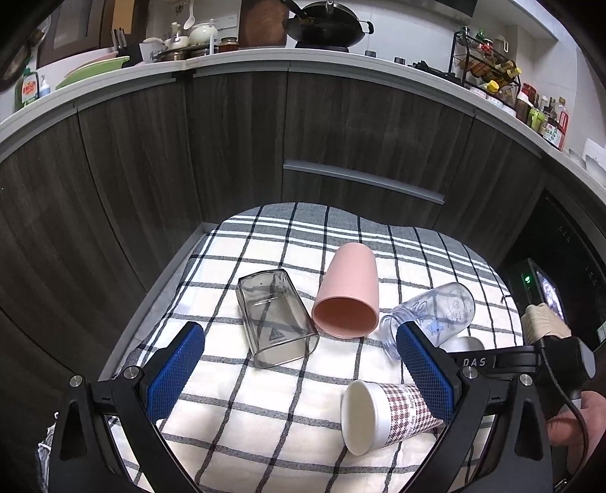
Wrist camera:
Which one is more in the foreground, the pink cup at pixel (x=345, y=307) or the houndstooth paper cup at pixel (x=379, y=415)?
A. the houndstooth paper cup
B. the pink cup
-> A
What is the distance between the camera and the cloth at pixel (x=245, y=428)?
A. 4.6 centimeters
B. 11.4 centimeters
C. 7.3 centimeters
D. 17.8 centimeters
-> D
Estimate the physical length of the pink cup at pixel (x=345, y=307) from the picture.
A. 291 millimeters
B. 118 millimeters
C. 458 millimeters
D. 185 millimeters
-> B
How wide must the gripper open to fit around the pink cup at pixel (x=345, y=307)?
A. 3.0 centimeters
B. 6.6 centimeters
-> B
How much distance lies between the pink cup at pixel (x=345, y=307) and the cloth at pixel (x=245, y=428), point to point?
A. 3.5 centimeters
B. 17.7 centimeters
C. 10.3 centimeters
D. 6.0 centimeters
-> B
